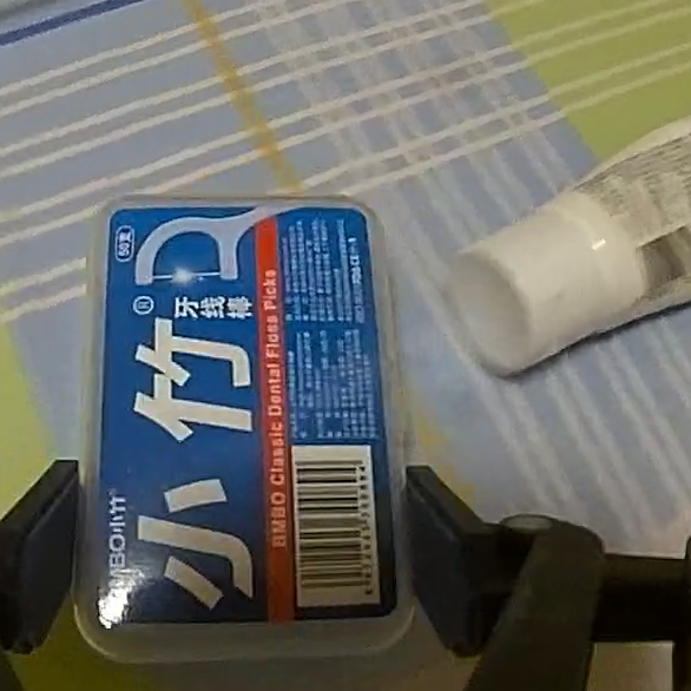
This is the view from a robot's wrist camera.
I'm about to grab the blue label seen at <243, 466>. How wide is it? 1.8 in
